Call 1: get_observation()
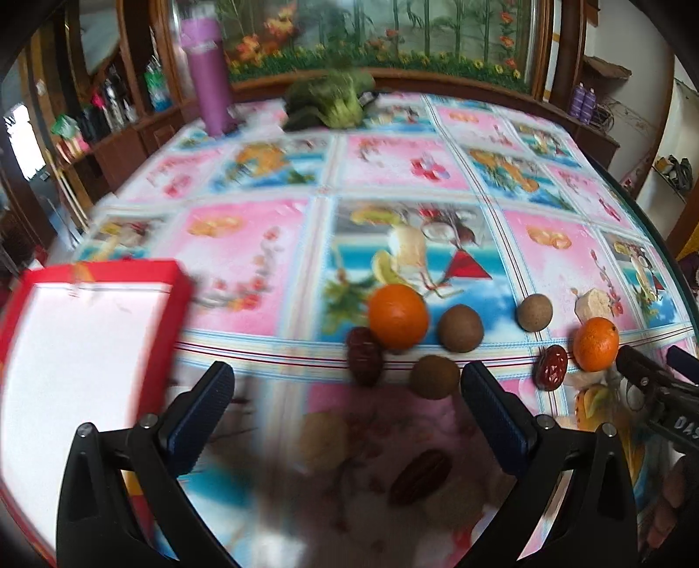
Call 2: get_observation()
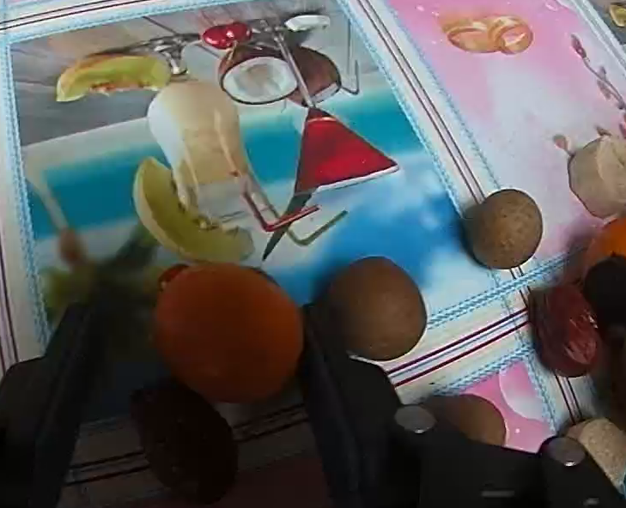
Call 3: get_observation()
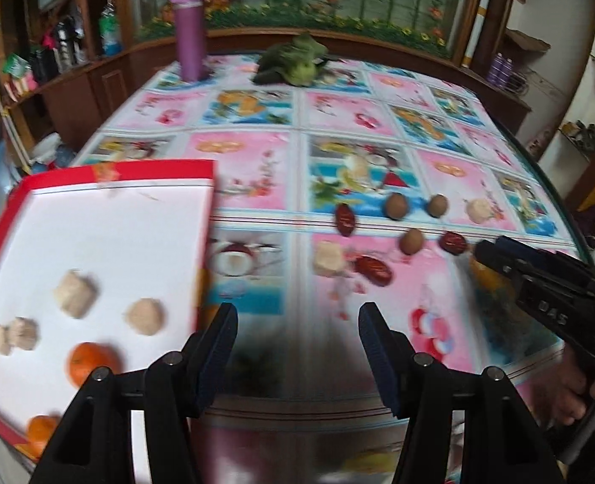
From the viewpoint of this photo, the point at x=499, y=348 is 15.6 cm away.
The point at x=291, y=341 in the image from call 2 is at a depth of 10.5 cm.
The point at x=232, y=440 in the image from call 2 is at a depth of 11.0 cm.
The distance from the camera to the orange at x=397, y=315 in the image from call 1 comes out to 11.6 cm.
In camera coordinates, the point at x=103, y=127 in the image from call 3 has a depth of 28.0 cm.
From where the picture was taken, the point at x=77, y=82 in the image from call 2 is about 14.7 cm away.
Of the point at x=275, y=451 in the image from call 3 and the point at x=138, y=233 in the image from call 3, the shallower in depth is the point at x=275, y=451 in the image from call 3.
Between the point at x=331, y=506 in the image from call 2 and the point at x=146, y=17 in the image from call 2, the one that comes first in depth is the point at x=331, y=506 in the image from call 2.
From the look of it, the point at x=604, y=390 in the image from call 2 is 15.0 cm from the camera.
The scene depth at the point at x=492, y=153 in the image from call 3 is 35.4 cm.
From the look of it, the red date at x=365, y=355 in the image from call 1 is 11.9 cm from the camera.
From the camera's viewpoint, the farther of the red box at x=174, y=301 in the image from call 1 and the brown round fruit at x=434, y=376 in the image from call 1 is the red box.
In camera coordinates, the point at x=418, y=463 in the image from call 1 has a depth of 9.0 cm.
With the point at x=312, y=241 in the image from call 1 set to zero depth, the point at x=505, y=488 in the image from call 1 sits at -10.1 cm.
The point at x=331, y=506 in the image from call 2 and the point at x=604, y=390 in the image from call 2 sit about 9.6 cm from each other.
